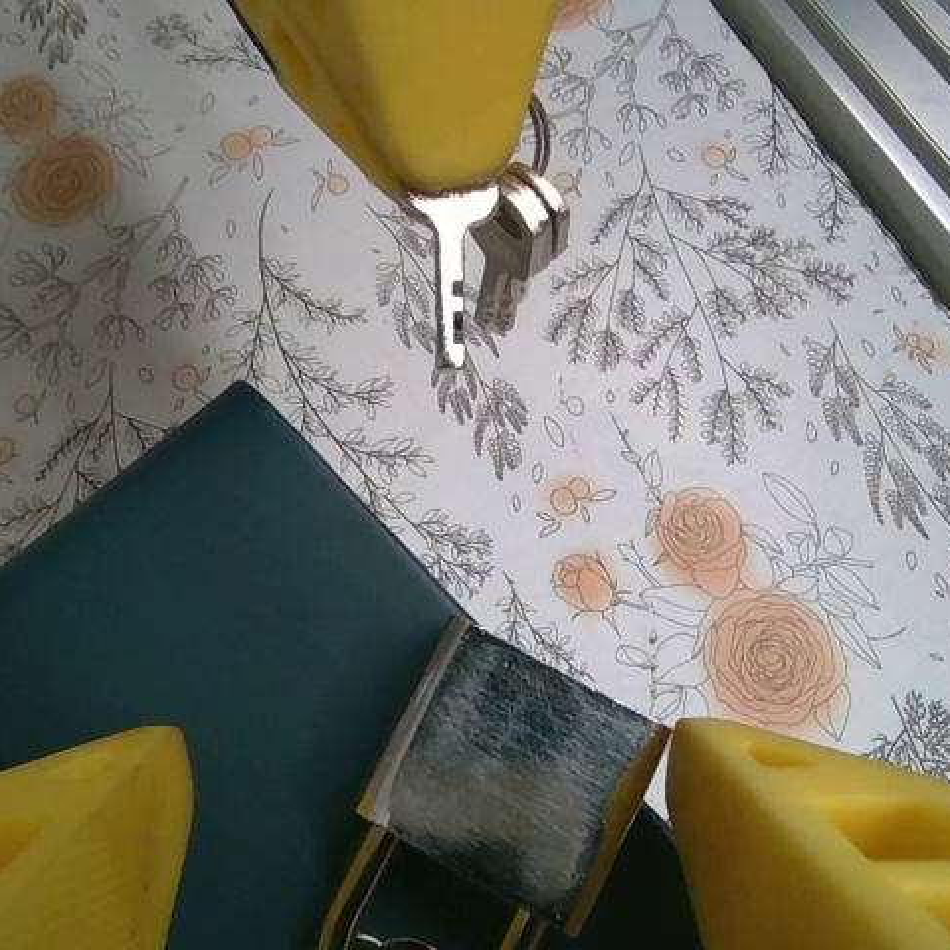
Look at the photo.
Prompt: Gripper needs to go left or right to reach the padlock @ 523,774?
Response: Right

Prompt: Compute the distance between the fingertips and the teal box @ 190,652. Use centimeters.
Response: Roughly 3.7cm

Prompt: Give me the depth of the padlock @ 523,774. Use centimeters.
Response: Roughly 8.7cm

